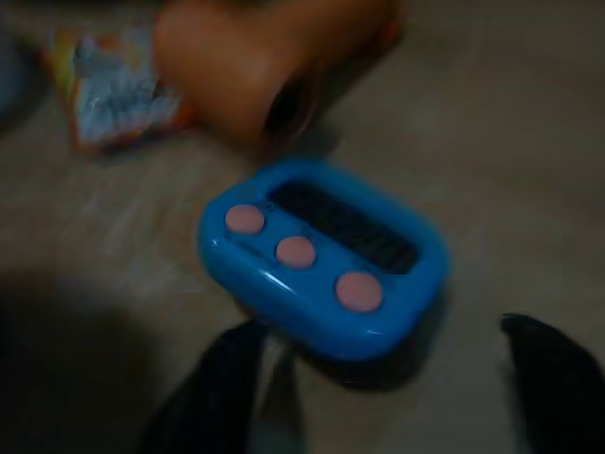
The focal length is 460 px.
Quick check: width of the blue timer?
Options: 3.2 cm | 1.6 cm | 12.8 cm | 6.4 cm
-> 6.4 cm
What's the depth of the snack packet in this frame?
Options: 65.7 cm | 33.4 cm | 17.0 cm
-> 17.0 cm
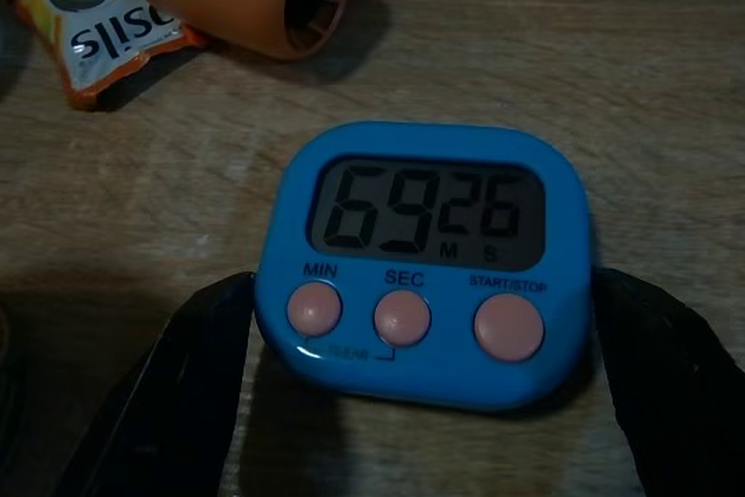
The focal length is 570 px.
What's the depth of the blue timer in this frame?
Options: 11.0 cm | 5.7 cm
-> 11.0 cm
